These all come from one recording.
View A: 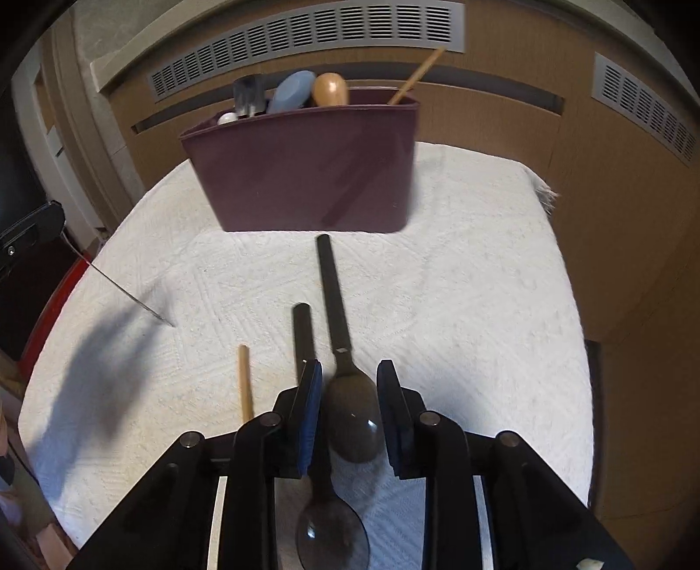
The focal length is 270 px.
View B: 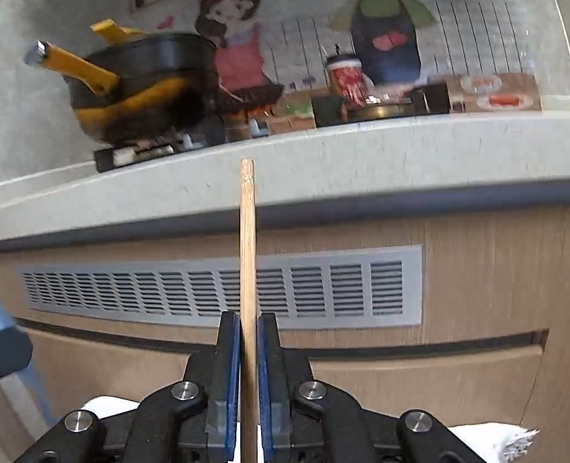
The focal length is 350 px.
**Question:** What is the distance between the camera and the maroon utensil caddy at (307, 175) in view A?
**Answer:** 178 millimeters

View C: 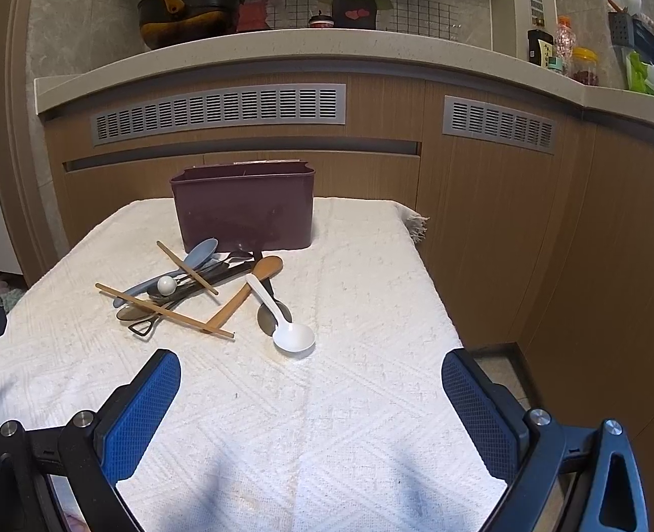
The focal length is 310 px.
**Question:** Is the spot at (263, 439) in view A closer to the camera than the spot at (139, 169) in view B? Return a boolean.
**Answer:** true

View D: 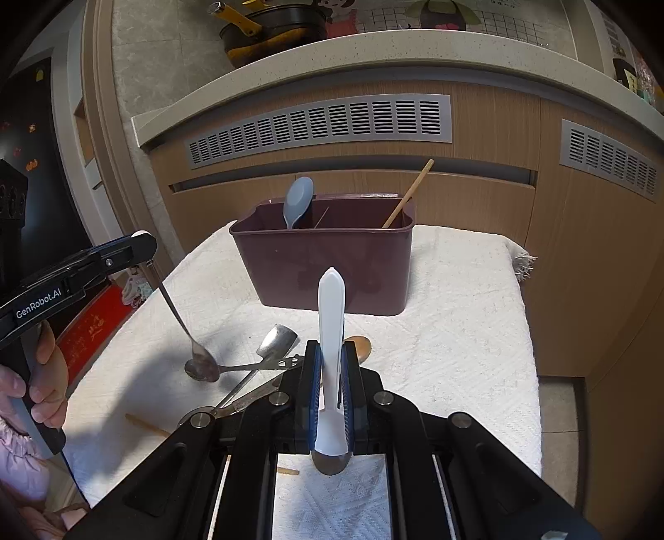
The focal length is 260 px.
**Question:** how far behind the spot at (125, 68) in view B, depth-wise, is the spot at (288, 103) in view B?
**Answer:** 358 millimeters

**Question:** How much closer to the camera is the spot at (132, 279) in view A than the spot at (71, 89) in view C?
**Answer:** 241 millimeters

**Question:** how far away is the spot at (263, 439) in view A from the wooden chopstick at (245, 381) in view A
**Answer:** 83 millimeters

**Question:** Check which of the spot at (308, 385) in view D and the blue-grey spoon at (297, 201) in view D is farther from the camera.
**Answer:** the blue-grey spoon at (297, 201) in view D

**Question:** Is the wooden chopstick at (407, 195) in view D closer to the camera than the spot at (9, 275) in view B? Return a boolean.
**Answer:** true

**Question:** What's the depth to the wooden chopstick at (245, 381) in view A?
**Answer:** 143 millimeters

